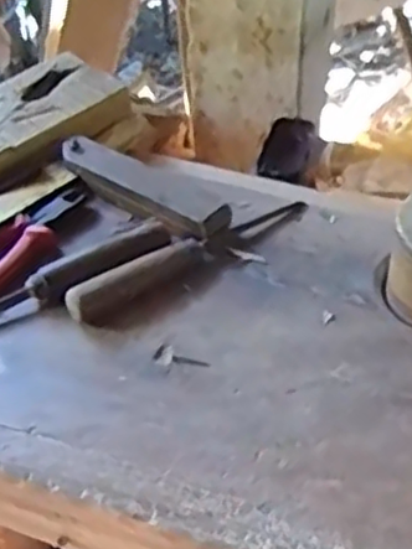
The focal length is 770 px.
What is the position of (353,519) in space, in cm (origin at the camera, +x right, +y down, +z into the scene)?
(9.7, 16.1, 49.1)

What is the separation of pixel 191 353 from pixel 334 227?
18.9cm

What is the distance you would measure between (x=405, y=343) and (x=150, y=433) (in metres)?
0.210

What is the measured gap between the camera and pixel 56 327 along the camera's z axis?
2.089ft

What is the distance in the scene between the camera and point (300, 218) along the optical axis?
71.2 cm

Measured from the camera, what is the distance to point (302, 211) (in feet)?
2.360

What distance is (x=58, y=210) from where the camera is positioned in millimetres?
730

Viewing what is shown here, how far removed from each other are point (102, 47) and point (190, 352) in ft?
2.324

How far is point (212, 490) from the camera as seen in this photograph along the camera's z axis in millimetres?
516

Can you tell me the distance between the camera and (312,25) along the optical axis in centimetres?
90.9

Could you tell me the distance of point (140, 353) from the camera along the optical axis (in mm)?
613

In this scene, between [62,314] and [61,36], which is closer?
[62,314]

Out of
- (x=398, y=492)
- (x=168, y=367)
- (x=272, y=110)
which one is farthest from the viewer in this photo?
(x=272, y=110)

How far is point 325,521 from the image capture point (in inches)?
19.46

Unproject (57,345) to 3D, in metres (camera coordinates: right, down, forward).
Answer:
(-0.120, 0.058, 0.625)

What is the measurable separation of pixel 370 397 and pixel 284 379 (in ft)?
0.215

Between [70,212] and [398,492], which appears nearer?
[398,492]

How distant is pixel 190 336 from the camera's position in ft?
2.039

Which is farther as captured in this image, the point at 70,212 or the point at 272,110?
the point at 272,110

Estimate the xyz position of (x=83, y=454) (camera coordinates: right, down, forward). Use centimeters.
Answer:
(-8.8, 13.0, 54.8)

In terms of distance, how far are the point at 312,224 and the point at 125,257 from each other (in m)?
0.173

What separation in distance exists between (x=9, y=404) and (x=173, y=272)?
0.576 feet

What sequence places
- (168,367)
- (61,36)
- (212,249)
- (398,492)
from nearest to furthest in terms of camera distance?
(398,492) → (168,367) → (212,249) → (61,36)
